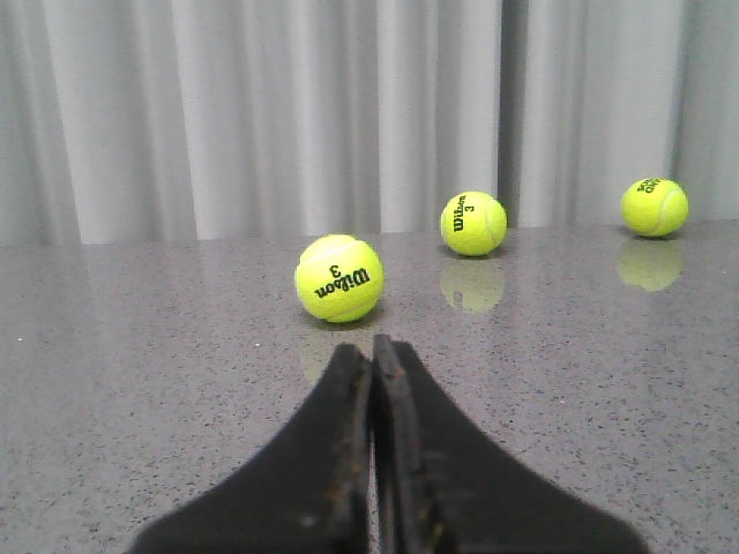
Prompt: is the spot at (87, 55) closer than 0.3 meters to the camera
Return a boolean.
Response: false

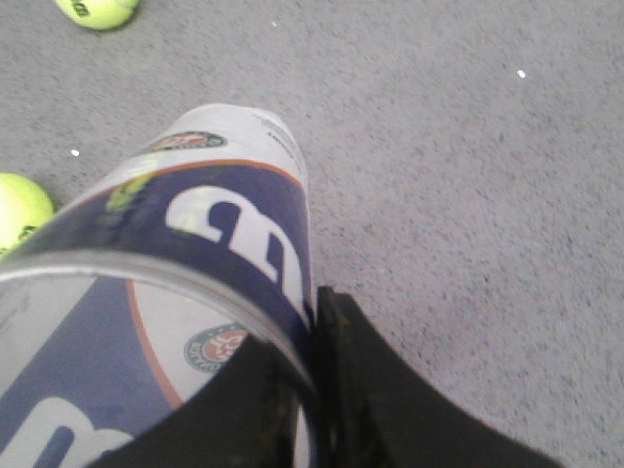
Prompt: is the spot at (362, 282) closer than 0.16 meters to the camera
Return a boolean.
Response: false

